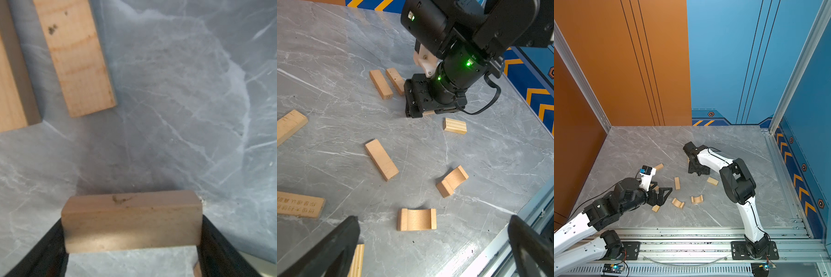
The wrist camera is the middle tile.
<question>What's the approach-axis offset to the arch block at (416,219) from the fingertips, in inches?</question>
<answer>4.6 in from the fingertips.</answer>
